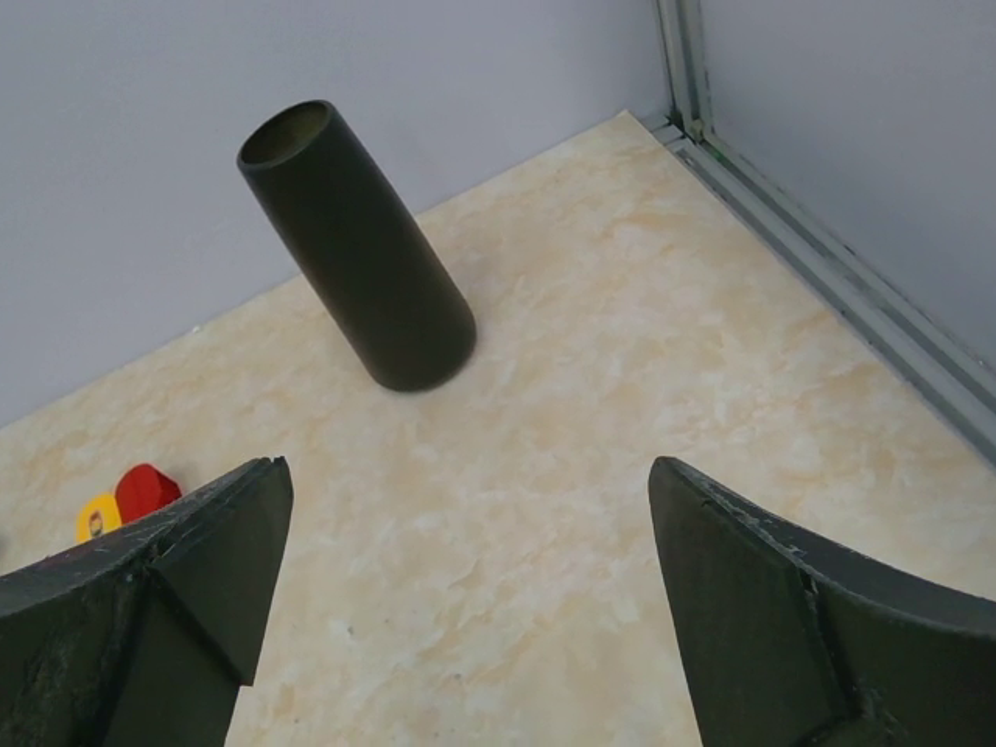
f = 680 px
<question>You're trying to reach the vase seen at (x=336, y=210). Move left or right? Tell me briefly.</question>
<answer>It's left for the vase seen at (x=336, y=210).</answer>
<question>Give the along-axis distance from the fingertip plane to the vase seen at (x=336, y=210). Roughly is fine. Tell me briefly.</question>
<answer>About 269mm.</answer>
